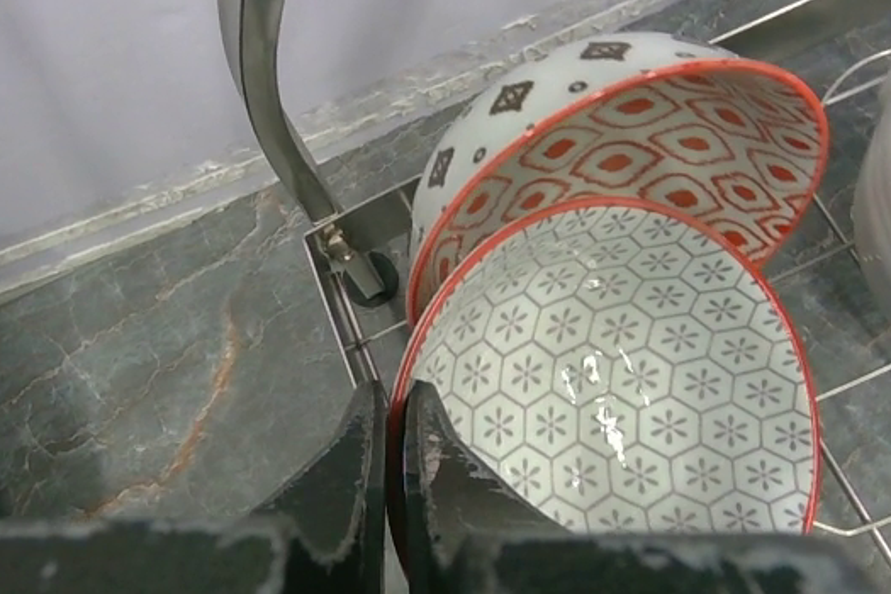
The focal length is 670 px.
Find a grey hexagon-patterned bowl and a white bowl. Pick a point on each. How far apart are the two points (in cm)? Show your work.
Grey hexagon-patterned bowl: pixel (605, 350), depth ≈ 17.8 cm
White bowl: pixel (698, 129), depth ≈ 19.5 cm
Gap in the image plane ≈ 7.2 cm
Depth gap = 19.5 − 17.8 = 1.7 cm
Total distance = √(gap in the image plane² + depth gap²) = √(7.2² + 1.7²) = 7.4 cm
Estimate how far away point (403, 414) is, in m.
0.124
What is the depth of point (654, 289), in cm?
17.4
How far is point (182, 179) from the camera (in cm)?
30.4
